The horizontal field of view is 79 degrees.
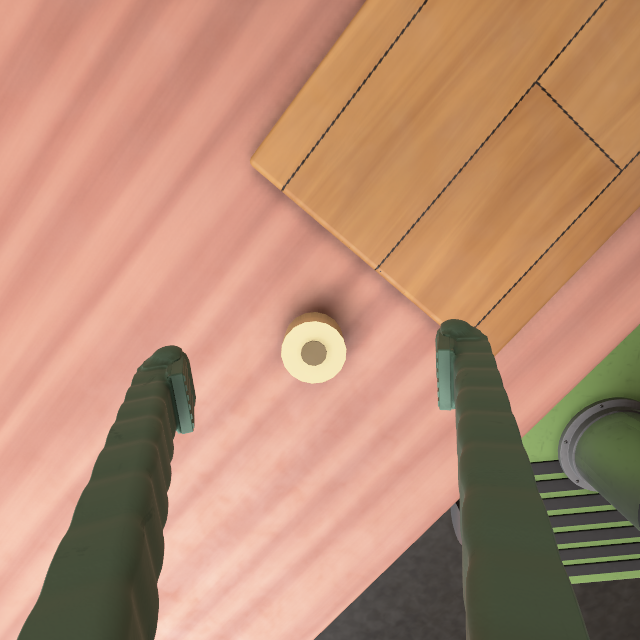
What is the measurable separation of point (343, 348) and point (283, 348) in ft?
0.210

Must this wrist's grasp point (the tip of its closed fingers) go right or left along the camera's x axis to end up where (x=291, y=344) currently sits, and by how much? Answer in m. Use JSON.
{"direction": "left", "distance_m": 0.027}

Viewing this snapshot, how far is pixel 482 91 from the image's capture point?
385mm

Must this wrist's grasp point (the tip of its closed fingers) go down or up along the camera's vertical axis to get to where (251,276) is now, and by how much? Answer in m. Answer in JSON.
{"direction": "up", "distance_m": 0.076}

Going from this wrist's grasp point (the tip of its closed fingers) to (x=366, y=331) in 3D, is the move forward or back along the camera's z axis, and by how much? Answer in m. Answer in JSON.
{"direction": "forward", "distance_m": 0.228}

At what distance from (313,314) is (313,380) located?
7.4cm

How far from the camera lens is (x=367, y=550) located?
20.96 inches

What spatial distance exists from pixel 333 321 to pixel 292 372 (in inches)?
2.92

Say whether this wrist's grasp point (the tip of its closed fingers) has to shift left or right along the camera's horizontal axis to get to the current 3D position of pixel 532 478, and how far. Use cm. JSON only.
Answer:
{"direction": "right", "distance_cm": 5.6}

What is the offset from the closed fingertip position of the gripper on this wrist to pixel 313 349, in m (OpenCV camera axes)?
(-0.003, 0.005, 0.182)

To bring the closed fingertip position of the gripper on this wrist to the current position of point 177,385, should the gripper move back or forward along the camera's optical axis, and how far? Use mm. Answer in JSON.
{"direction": "back", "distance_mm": 41}

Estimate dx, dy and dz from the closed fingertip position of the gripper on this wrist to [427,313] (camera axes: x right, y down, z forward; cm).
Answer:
(12.5, -3.4, 20.8)

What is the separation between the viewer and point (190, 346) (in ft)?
1.513

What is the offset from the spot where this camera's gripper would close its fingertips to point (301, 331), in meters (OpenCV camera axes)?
(-0.016, -0.014, 0.179)

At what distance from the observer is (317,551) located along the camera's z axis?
532mm

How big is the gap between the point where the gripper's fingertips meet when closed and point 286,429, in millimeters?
281

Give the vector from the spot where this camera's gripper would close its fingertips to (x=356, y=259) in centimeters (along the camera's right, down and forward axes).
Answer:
(4.5, -9.5, 20.8)

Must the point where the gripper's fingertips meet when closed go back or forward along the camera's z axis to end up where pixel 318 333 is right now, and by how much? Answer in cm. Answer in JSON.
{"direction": "forward", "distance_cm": 18.0}

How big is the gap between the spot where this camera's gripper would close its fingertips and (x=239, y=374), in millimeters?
259

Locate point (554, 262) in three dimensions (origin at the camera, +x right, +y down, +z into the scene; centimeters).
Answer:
(25.6, -6.3, 42.6)
